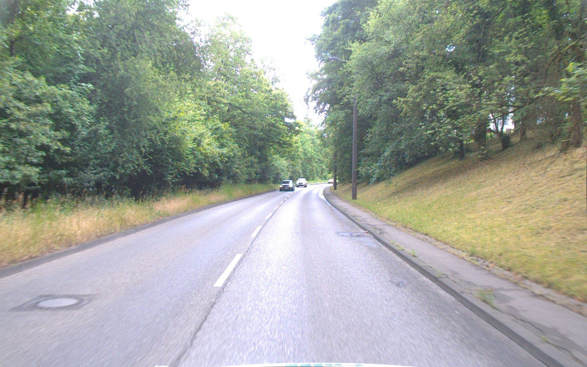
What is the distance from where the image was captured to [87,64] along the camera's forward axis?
1624cm

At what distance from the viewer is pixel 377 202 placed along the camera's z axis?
25.7 metres

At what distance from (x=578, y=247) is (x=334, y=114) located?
131 ft

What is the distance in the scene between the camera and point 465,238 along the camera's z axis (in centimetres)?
1064

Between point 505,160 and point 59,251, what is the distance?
58.9ft

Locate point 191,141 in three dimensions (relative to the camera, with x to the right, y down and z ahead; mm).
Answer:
(-5060, -1768, 23389)

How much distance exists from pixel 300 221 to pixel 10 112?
1009 cm

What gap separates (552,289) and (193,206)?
17.7m

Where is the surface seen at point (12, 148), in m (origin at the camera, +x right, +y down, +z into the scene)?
(-7.07, -0.77, 12.22)

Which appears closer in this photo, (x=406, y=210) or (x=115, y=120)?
(x=115, y=120)

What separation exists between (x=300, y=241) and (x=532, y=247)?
18.6 ft

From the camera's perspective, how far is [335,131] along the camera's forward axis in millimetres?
57247

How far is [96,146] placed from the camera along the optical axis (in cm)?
1440

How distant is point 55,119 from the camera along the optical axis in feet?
45.3

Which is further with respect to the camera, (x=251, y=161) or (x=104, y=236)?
(x=251, y=161)

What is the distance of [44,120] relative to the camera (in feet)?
41.8

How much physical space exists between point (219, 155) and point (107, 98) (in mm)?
14256

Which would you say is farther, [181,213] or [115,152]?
[181,213]

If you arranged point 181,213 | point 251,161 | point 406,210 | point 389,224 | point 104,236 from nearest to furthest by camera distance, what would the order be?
point 104,236 < point 389,224 < point 406,210 < point 181,213 < point 251,161

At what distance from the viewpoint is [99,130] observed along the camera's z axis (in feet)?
48.0

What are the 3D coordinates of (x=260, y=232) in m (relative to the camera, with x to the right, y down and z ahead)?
(-1.10, 1.44, 14.42)

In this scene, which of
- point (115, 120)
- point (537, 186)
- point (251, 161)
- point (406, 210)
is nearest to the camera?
point (537, 186)

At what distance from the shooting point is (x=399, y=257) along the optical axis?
32.5ft
